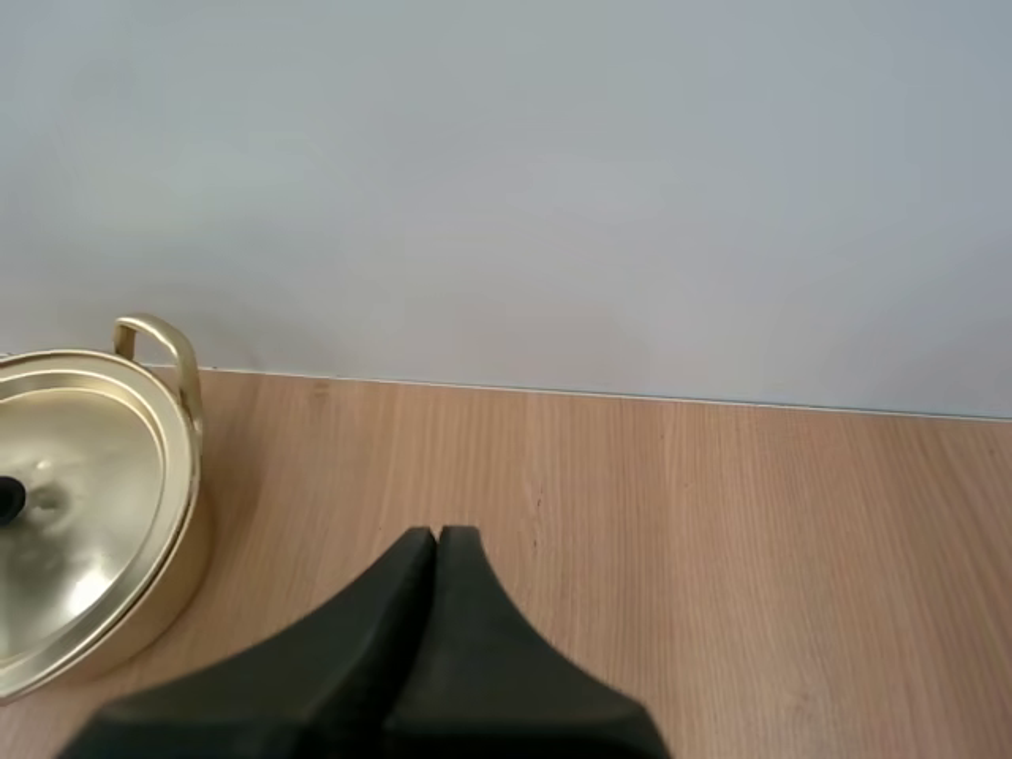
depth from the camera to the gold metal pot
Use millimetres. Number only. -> 265
